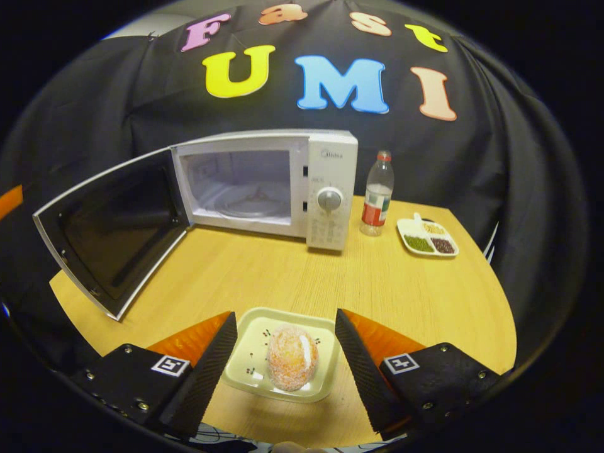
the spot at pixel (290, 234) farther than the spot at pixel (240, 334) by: 0.189 m
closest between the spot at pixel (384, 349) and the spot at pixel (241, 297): The spot at pixel (384, 349)
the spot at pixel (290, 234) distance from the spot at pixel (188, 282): 0.233 m
